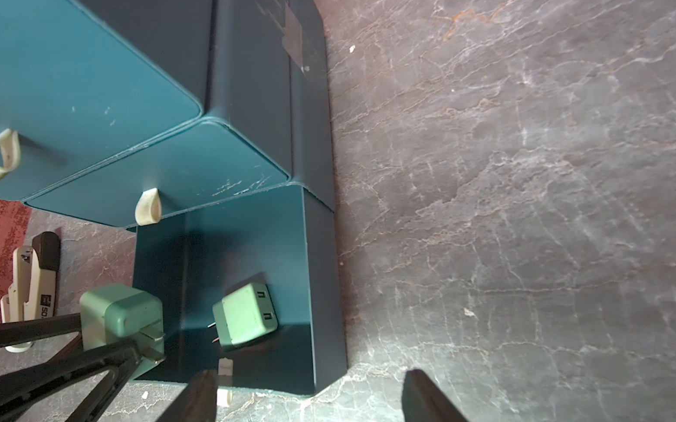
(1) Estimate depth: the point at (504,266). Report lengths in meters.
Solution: Roughly 0.204 m.
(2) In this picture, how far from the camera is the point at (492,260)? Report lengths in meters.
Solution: Roughly 0.208 m.
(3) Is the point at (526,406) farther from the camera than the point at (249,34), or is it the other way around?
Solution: The point at (526,406).
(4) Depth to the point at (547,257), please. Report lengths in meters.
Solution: Roughly 0.198 m.
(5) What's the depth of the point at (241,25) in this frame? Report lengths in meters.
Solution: Roughly 0.147 m.
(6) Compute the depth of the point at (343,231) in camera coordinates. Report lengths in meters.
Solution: Roughly 0.252 m.
